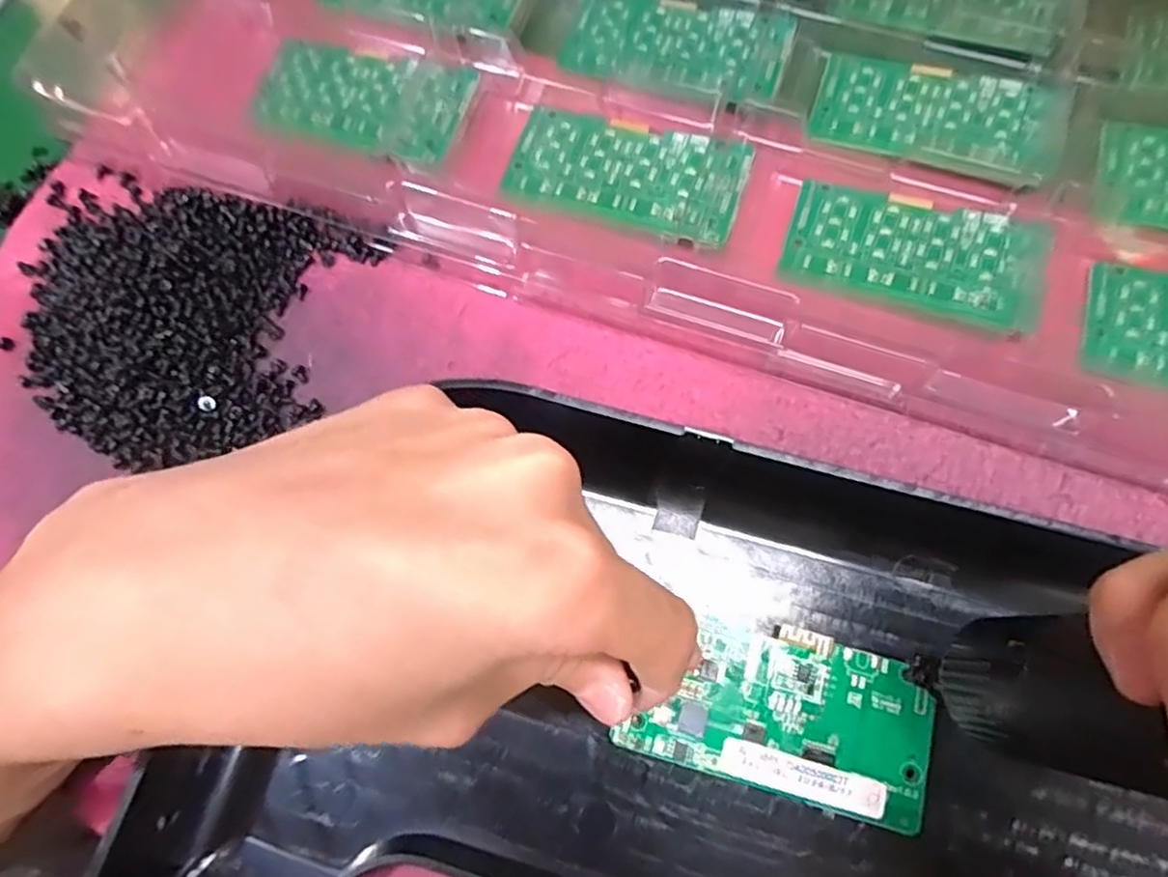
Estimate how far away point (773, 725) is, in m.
0.21
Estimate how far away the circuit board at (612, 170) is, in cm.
27.2
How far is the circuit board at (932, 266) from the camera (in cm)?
25.8
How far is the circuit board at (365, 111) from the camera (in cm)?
28.1
